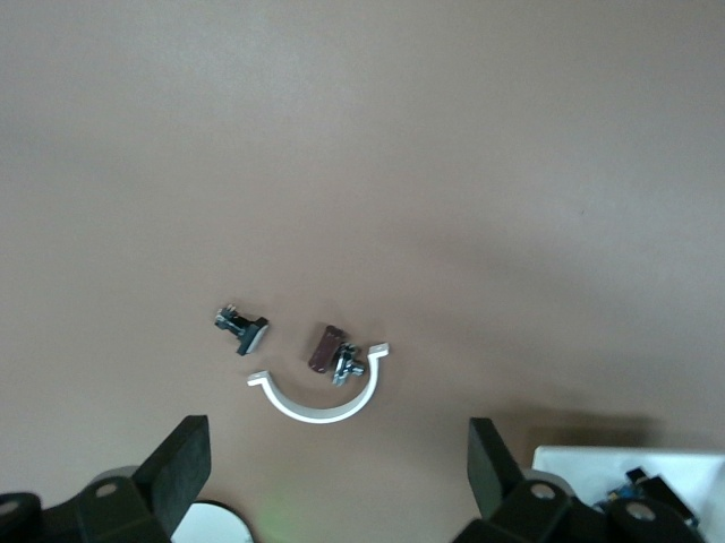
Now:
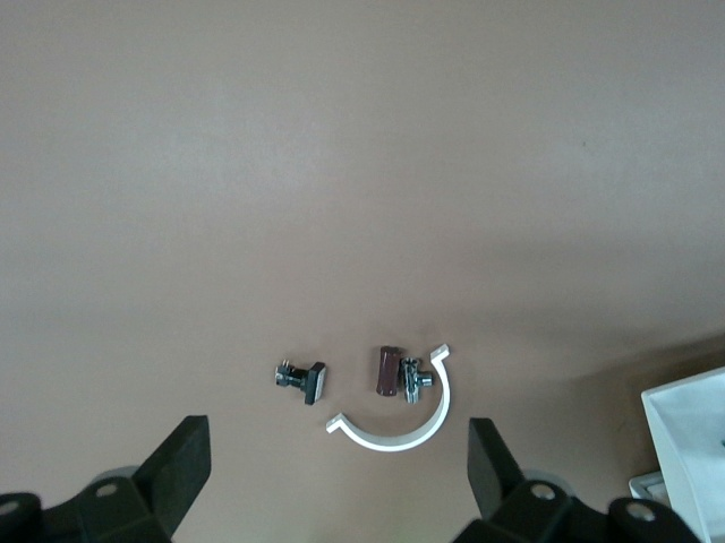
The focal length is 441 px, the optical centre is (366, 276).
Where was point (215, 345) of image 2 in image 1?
[166, 266]
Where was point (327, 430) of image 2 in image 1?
[249, 383]
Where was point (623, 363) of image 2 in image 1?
[533, 413]
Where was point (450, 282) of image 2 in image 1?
[414, 289]
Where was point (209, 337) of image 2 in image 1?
[162, 256]
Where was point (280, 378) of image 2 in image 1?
[220, 320]
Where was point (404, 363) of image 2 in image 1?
[343, 348]
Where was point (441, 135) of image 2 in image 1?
[460, 150]
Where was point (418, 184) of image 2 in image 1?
[421, 188]
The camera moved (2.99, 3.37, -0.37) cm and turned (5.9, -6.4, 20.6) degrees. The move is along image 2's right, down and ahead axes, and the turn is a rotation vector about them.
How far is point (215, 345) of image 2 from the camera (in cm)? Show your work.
Match in image 1: (166, 266)
Lens distortion: small
With the camera's turn undone = (166, 266) rotated by (-5.9, 6.4, -20.6) degrees = (237, 370)
Parallax in y = 370 - 345 = 25 px
Pixels from centre = 370 - 276 = 94 px
Depth = (focal length * move down - pixels from centre * move ahead) / parallax = (441 * 3.37 - 94 * (-0.37)) / 25 = (1486.17 - (-34.78)) / 25 = 1520.95 / 25 = 60.8 cm
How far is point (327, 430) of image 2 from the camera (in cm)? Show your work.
Match in image 1: (249, 383)
Lens distortion: small
With the camera's turn undone = (249, 383) rotated by (-5.9, 6.4, -20.6) degrees = (350, 456)
Parallax in y = 456 - 430 = 26 px
Pixels from centre = 456 - 276 = 180 px
Depth = (focal length * move down - pixels from centre * move ahead) / parallax = (441 * 3.37 - 180 * (-0.37)) / 26 = (1486.17 - (-66.6)) / 26 = 1552.77 / 26 = 59.7 cm
